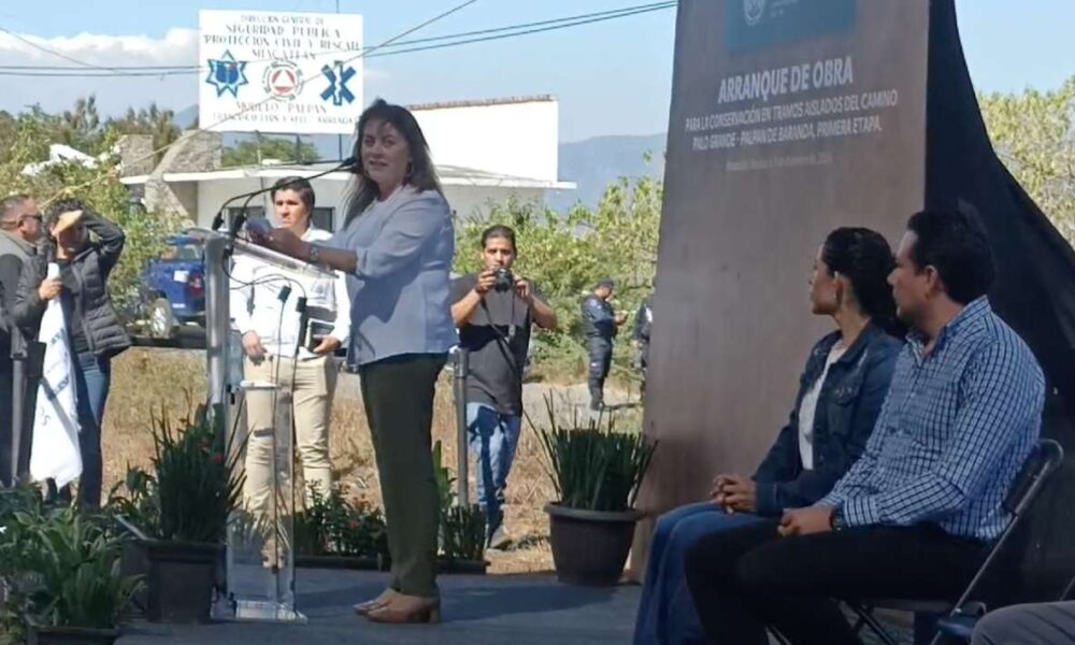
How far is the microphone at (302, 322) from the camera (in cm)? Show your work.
Edges: (302, 296), (303, 347)
Real size across the line of sight ≈ 20.3 cm
Size in pixels = √((303 - 302)² + (347 - 296)²) = 51 px
Focal length ≈ 2070 px
Distance = focal length × real size / size in pixels = 2070 × 20.3 / 51 = 823.9 cm
